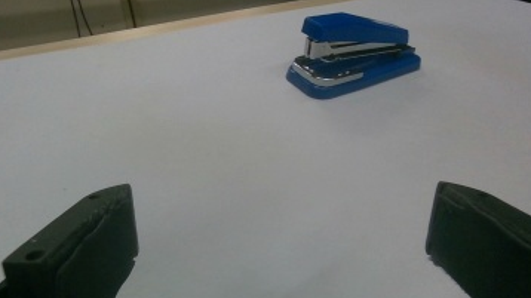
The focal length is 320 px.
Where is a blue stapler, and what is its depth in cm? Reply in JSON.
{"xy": [359, 54], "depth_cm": 28.7}
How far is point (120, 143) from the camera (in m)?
0.231
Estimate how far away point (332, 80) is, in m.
0.272
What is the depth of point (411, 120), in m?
0.255
